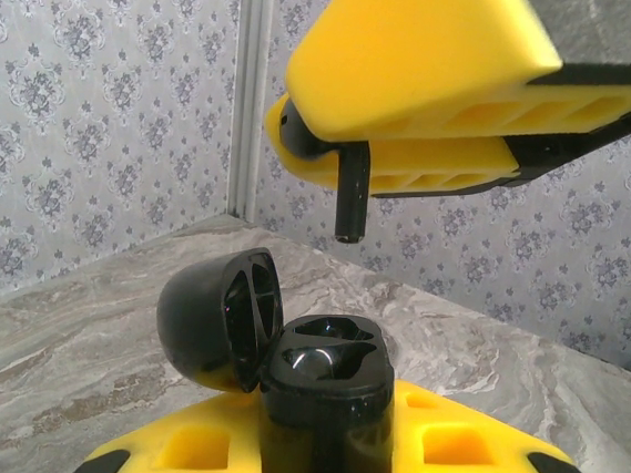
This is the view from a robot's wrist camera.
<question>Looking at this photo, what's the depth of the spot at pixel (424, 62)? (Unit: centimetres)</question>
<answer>7 centimetres</answer>
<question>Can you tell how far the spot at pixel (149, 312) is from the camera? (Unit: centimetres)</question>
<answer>53 centimetres</answer>
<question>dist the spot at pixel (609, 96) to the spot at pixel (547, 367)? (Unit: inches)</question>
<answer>22 inches</answer>
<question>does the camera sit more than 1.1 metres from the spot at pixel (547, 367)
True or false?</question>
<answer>false</answer>
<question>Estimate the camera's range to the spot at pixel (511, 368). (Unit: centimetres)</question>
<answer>54 centimetres</answer>
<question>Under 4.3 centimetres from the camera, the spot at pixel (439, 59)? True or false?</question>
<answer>false</answer>
